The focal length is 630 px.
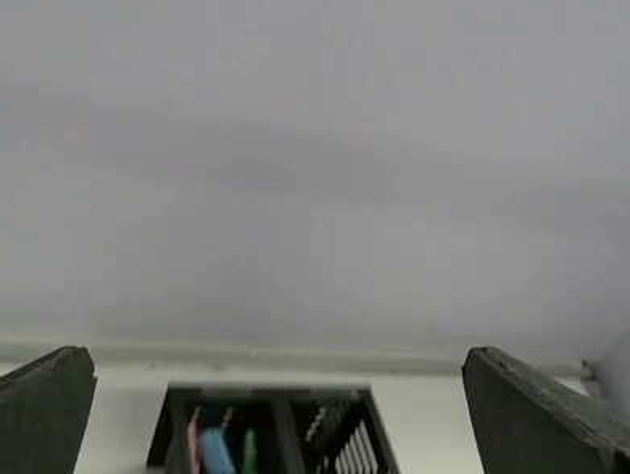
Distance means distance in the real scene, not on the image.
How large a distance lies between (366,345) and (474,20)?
42.0cm

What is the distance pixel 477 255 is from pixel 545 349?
0.261m

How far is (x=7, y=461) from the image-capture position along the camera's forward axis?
0.104m

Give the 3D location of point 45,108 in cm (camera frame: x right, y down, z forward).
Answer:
(-21.7, -10.3, 51.2)

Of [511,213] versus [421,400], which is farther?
[421,400]

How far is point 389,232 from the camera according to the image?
2.255 feet

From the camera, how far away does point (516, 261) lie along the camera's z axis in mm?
768

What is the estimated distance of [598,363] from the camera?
0.959 m

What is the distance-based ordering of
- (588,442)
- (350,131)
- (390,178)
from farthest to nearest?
(390,178) > (350,131) > (588,442)

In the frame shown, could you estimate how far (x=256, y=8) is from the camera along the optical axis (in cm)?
50.0

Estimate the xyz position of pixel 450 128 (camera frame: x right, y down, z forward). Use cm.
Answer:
(12.9, -10.3, 61.5)

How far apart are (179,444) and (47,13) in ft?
1.095

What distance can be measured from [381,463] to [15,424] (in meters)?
0.460

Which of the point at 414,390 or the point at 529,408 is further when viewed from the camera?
the point at 414,390

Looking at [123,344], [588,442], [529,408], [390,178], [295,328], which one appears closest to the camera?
[588,442]

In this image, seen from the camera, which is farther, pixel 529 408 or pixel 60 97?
pixel 60 97

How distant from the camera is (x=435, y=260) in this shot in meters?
0.733

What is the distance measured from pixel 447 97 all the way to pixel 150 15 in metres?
0.270

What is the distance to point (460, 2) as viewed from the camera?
536mm

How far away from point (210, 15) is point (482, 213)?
0.364m

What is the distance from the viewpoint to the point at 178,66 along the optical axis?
515 mm

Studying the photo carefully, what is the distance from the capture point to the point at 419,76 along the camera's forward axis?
22.51 inches

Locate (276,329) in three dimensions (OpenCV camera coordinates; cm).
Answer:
(-4.6, 11.2, 75.1)
